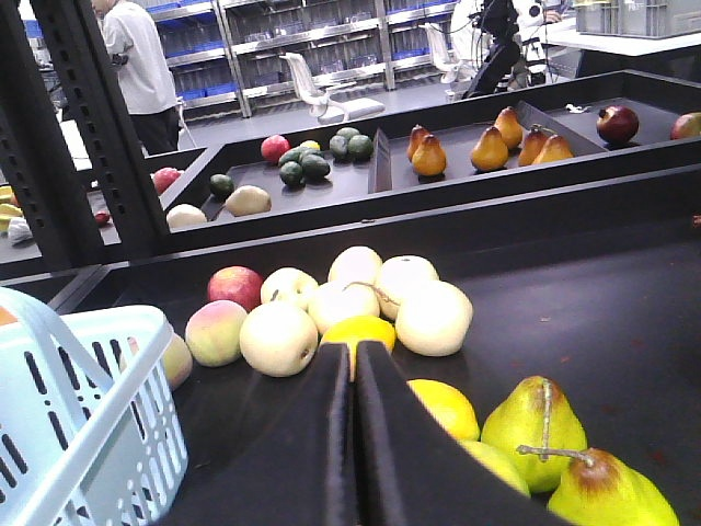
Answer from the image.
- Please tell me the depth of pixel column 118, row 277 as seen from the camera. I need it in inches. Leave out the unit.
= 32.7
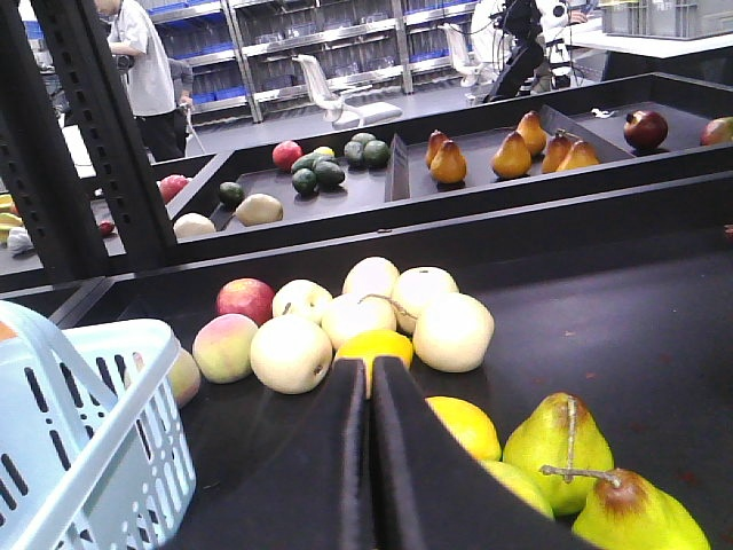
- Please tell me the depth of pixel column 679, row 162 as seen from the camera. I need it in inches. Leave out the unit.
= 33.8
